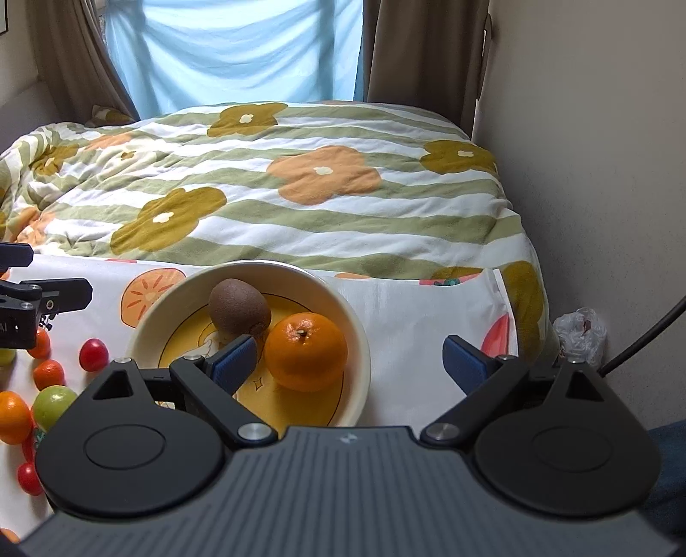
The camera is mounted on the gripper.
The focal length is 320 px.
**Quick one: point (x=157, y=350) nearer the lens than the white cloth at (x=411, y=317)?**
yep

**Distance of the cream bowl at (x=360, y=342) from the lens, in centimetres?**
23.4 centimetres.

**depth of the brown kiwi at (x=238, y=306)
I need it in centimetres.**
It's roughly 24.7 centimetres from the lens.

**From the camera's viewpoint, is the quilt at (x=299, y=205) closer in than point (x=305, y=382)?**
nope

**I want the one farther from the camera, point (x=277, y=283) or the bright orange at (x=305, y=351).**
I think point (x=277, y=283).

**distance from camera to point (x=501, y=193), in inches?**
Estimated at 28.2 inches.

